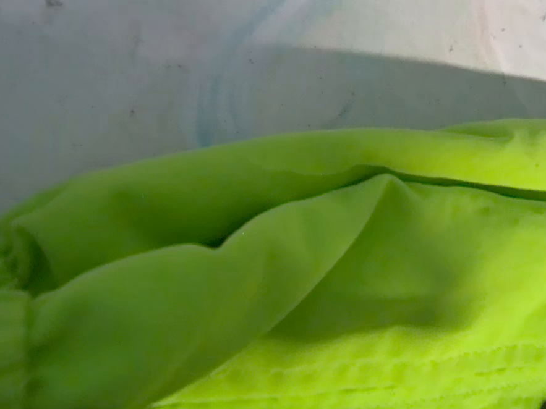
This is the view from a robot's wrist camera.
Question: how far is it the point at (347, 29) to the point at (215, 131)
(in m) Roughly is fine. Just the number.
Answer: 0.05

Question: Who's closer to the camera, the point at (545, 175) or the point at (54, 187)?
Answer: point at (54, 187)

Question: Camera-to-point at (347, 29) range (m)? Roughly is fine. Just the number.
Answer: 0.12

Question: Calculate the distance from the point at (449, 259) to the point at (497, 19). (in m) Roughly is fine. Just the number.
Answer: 0.08

